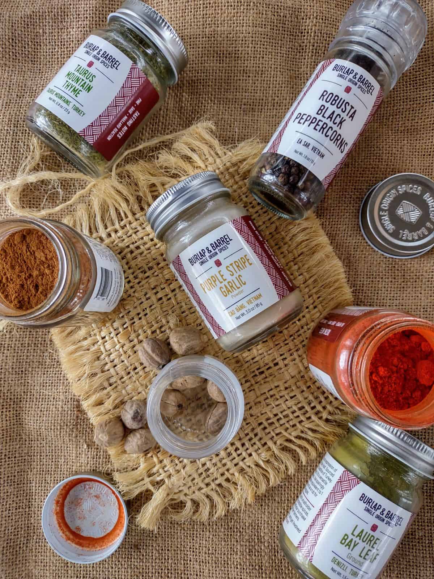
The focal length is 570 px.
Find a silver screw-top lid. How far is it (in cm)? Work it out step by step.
Location: (183, 198)
Opposite edges: (148, 220), (217, 176)
Span in pixels = √((217 − 148)² + (220 − 176)²) = 82 px
True span ≈ 4.6 cm
Depth = focal length × true span / span in pixels = 570 × 4.6 / 82 = 32.0 cm
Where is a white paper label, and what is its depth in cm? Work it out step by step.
Location: (327, 117)
Opposite edges: (298, 161), (361, 66)
Span in pixels = √((361 − 298)² + (161 − 66)²) = 114 px
True span ≈ 6.3 cm
Depth = focal length × true span / span in pixels = 570 × 6.3 / 114 = 31.5 cm
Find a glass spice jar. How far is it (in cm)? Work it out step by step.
Location: (222, 263)
Opposite edges: (174, 186), (269, 334)
Span in pixels = √((269 − 174)² + (334 − 186)²) = 176 px
True span ≈ 9.7 cm
Depth = focal length × true span / span in pixels = 570 × 9.7 / 176 = 31.4 cm
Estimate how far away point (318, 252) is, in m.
0.364
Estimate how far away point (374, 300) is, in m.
0.372
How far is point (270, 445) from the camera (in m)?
0.357
